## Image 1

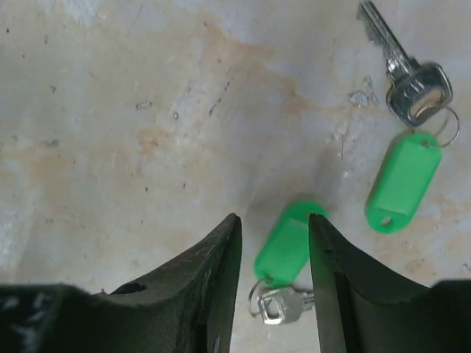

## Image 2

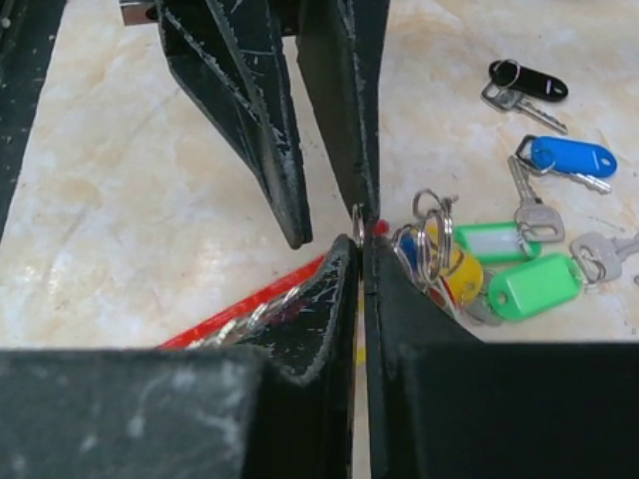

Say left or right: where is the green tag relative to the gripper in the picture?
right
